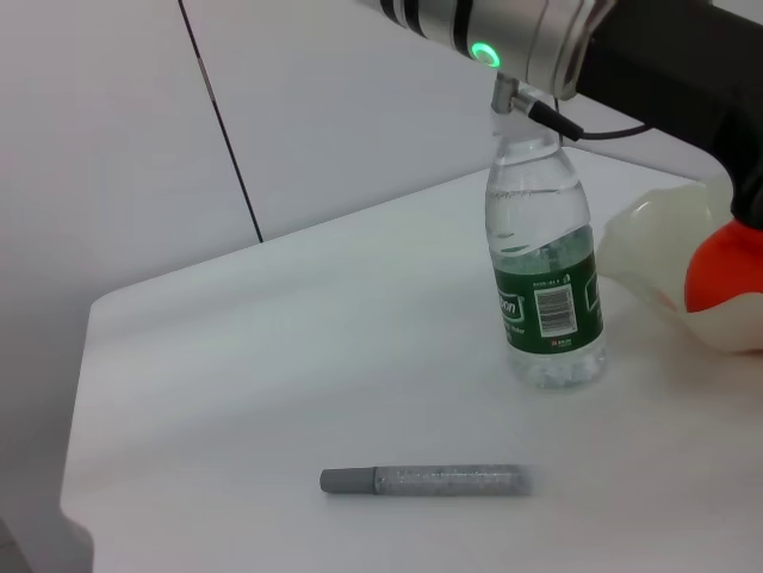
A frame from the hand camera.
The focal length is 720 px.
A sideways reach starts at the bottle located at (543, 288) and ends at the orange located at (726, 288). Which image direction is that, left or right? right
Knock the orange located at (726, 288) into the bottle located at (543, 288): which way does the bottle located at (543, 288) go on camera, left or right? left
